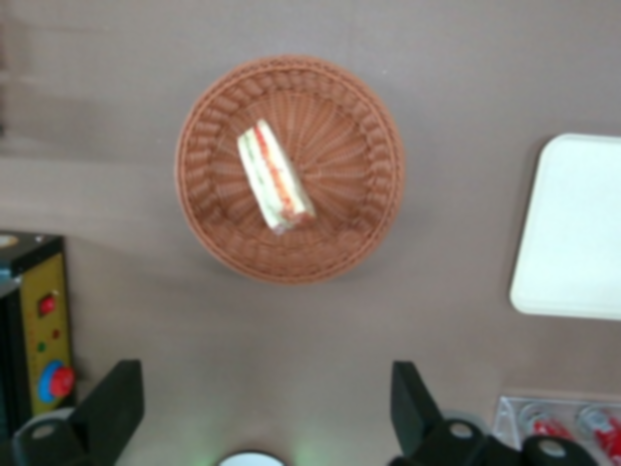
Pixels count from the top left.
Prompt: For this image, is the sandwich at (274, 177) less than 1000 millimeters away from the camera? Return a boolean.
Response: True

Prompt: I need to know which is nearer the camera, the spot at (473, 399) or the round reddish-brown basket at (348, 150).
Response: The round reddish-brown basket at (348, 150)

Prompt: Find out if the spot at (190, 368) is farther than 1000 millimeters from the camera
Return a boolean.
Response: False

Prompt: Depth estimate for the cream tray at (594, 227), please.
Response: Roughly 614 millimeters

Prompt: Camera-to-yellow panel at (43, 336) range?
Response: Roughly 581 millimeters

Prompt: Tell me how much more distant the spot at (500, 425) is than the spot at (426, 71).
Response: Roughly 138 millimeters

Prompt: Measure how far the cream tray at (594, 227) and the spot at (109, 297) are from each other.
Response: Roughly 726 millimeters

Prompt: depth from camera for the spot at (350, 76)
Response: Roughly 507 millimeters

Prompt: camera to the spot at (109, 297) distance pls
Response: Roughly 644 millimeters

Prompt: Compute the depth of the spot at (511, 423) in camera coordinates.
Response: Roughly 679 millimeters

